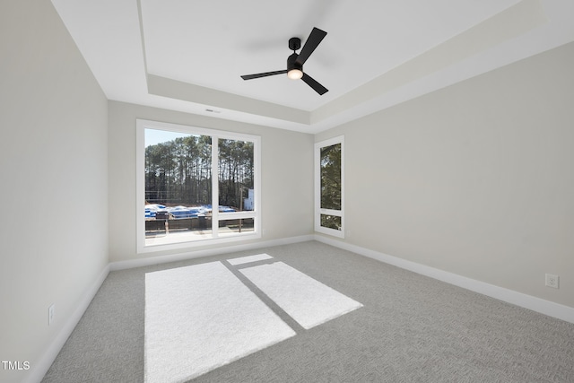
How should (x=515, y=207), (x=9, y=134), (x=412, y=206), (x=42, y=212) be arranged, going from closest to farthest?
(x=9, y=134) → (x=42, y=212) → (x=515, y=207) → (x=412, y=206)

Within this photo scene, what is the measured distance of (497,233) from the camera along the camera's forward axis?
255cm

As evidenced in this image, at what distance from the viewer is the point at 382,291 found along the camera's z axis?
271cm

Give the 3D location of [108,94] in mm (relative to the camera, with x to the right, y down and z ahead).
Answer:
(-2498, -1352, 3199)

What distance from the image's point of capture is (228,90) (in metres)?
3.71

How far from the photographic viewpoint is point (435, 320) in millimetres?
2098

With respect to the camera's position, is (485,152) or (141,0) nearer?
(141,0)

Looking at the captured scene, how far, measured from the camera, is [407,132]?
3457 millimetres

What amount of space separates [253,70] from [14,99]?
2.39 metres

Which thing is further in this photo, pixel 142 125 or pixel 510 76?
pixel 142 125

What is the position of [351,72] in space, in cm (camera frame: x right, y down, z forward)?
(88, -164, 315)

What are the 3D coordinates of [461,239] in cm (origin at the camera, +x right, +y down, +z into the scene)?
(217, 59, 285)

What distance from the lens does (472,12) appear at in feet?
6.86

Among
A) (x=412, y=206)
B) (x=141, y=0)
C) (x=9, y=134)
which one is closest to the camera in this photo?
(x=9, y=134)

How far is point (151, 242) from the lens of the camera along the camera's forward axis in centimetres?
373

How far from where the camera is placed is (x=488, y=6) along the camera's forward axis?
2.03 metres

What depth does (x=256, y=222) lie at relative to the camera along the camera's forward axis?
4.73 metres

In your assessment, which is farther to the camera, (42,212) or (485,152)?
(485,152)

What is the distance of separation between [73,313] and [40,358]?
606mm

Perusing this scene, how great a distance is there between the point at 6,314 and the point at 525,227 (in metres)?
4.07

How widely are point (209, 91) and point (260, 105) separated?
0.90m

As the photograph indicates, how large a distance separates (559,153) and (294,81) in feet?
9.92

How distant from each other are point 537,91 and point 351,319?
114 inches
